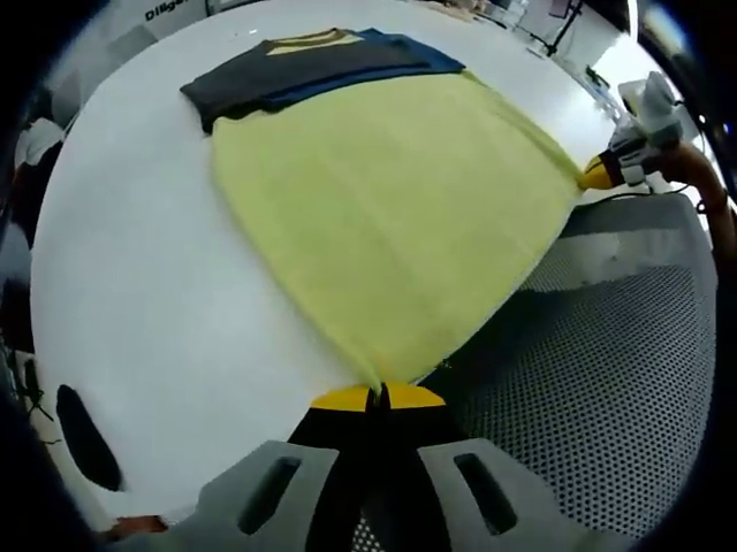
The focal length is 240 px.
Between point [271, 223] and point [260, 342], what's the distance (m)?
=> 0.069 meters.
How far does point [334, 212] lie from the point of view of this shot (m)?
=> 0.142 meters.
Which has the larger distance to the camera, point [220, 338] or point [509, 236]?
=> Point [509, 236].
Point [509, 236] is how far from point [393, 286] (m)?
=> 0.105 meters.
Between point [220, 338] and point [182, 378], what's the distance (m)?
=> 0.039 meters.
